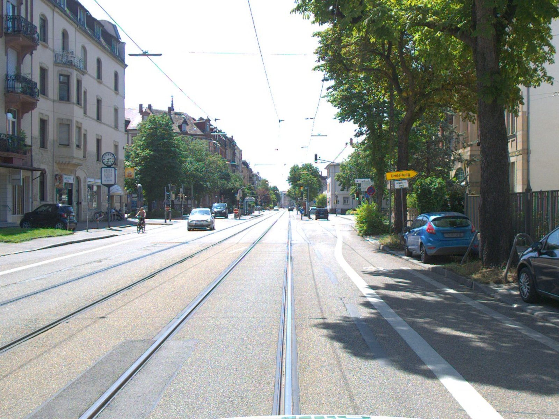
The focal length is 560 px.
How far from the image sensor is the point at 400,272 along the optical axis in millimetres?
13990

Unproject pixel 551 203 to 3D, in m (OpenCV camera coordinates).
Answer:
(9.37, -0.21, 19.16)

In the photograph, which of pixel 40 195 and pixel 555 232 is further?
pixel 40 195

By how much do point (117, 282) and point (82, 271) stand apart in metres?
2.49

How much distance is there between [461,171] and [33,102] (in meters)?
30.5

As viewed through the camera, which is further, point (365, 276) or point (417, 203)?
point (417, 203)

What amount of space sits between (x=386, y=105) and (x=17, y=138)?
2179cm

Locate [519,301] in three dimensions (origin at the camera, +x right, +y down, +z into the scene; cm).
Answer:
(418, 153, 970)

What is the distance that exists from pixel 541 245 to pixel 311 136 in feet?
164

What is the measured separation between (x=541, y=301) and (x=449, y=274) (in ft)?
14.8

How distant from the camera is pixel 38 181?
38.8 metres

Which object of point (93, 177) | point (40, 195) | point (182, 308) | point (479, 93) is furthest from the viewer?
point (93, 177)

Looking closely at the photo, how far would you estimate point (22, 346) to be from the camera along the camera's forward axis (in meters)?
6.14

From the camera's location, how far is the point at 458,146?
44310 mm

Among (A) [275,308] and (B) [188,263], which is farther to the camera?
(B) [188,263]

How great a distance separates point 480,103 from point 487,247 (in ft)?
10.4

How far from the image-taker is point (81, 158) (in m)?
43.6

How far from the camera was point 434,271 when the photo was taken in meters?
14.8

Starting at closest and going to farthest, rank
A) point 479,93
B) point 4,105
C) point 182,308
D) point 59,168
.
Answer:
point 182,308 < point 479,93 < point 4,105 < point 59,168

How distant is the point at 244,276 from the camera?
39.8 feet

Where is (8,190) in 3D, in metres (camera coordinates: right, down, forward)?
(-16.41, -1.11, 34.69)

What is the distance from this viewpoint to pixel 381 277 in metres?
12.7

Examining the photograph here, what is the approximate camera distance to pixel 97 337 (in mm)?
6432
